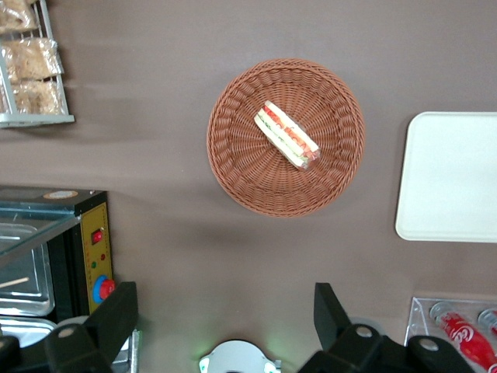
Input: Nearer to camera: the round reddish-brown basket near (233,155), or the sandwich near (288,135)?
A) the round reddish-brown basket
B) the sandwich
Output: B)
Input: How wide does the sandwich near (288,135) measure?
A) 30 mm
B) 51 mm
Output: B)
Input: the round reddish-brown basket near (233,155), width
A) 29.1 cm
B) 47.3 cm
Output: A)
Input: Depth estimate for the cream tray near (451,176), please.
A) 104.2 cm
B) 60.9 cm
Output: B)
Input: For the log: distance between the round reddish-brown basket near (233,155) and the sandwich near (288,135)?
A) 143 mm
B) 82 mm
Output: A)
